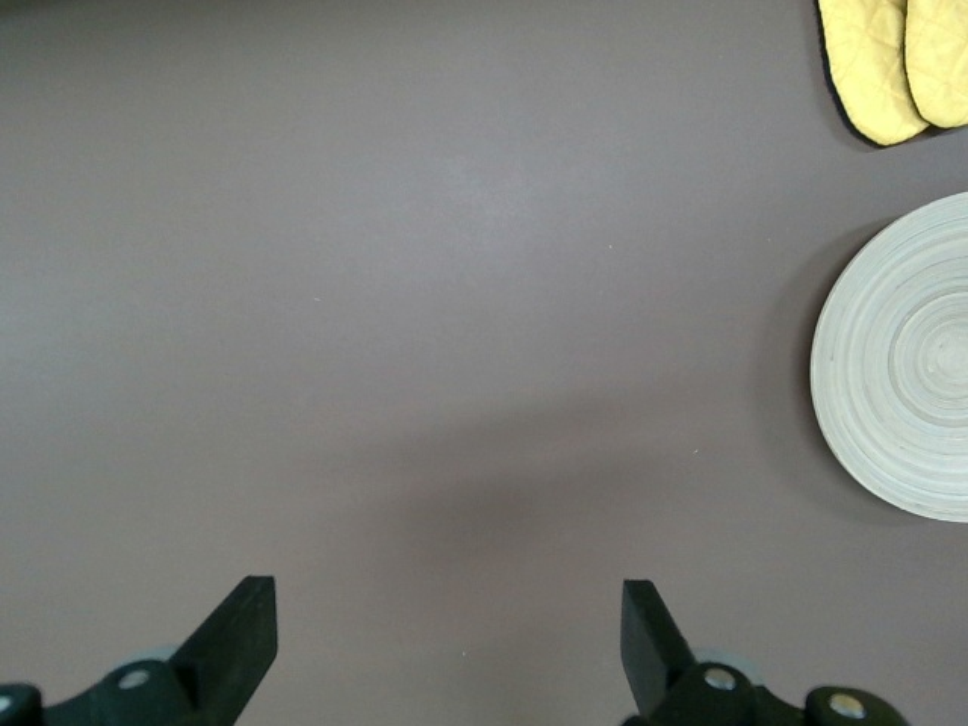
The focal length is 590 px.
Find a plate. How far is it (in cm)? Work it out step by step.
Pixel: (888, 359)
Endpoints: (889, 226), (889, 501)
Size in the image = 501 - 226 = 275 px
Physical size ~ 25.7 cm
Depth = focal length * physical size / size in the image = 590 * 25.7 / 275 = 55.1 cm
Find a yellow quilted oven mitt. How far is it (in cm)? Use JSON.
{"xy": [862, 29], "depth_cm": 49.7}
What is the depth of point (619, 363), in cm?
55.7
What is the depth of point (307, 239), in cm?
55.0
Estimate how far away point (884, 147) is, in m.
0.52
